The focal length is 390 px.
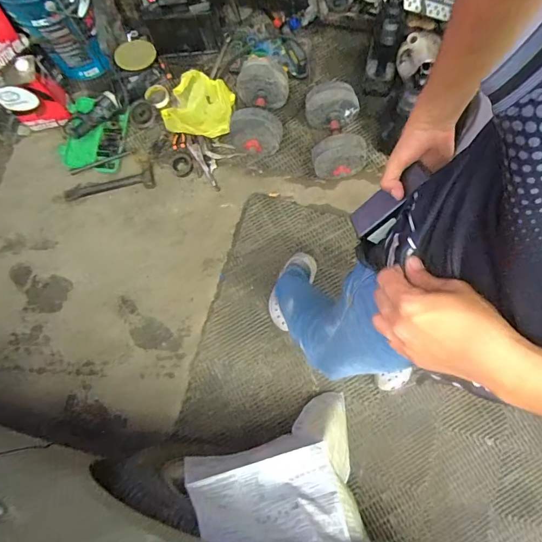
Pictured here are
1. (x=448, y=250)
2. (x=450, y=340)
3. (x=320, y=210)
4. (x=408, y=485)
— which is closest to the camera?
(x=450, y=340)

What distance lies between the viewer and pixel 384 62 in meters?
1.327

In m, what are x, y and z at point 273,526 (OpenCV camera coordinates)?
(0.006, 0.482, 0.725)

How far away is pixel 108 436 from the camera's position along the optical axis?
1.236 m

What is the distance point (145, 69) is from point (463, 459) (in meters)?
1.734

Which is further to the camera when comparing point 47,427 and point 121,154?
point 121,154

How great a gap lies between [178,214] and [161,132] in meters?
0.326

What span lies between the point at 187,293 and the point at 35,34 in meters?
1.023

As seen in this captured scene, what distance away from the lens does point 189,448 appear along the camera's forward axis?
1111 mm

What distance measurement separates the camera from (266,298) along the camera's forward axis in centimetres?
132.5

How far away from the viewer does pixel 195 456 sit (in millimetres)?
1057

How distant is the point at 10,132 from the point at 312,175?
1.160 metres

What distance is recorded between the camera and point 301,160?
144.2cm

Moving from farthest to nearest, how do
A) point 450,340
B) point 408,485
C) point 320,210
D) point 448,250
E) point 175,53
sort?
point 175,53
point 320,210
point 408,485
point 448,250
point 450,340

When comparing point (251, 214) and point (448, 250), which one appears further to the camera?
point (251, 214)

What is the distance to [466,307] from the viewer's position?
1.013 feet

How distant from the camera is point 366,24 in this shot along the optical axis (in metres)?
1.464

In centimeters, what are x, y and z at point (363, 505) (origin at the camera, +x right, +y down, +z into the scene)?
(28.2, 70.9, 114.5)

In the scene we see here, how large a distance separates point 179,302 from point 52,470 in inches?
25.60

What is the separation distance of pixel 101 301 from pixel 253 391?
62.4 centimetres

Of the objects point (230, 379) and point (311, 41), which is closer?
point (230, 379)

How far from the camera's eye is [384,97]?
143.3cm

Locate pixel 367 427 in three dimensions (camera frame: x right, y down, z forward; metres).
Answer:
(0.308, 0.496, 1.209)
